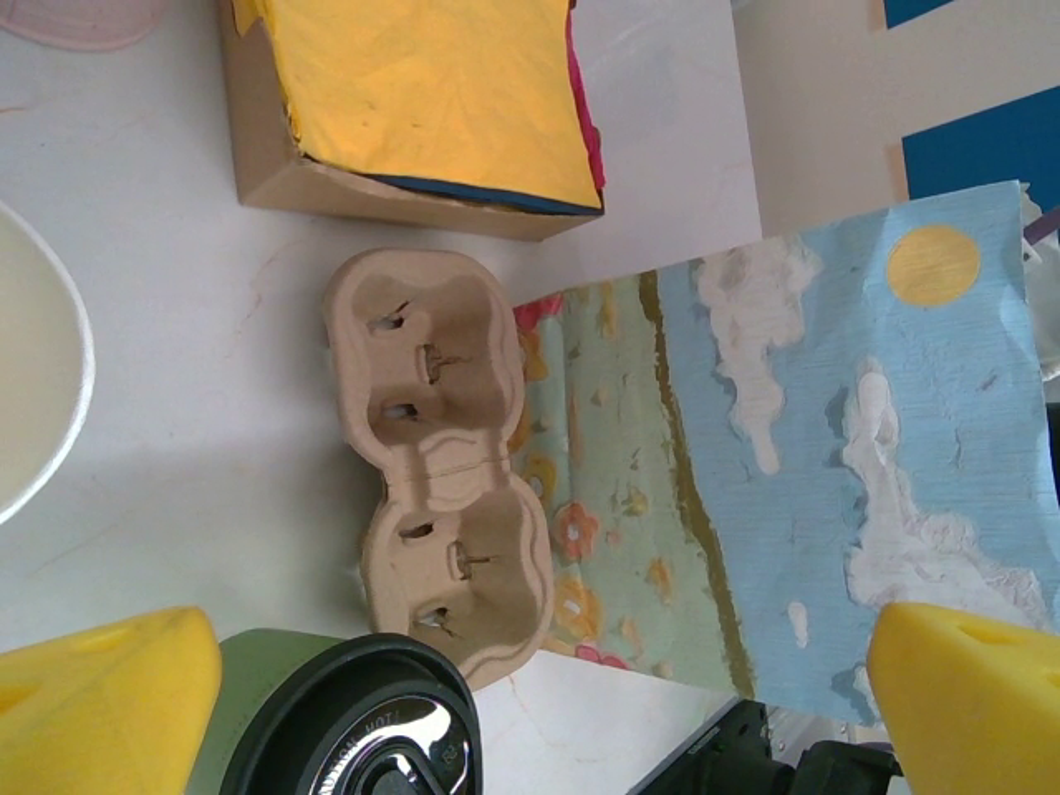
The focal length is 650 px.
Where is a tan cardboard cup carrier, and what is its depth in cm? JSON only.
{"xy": [421, 322], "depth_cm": 35.6}
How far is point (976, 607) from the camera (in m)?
0.225
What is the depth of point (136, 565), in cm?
25.7
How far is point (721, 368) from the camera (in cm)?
28.4
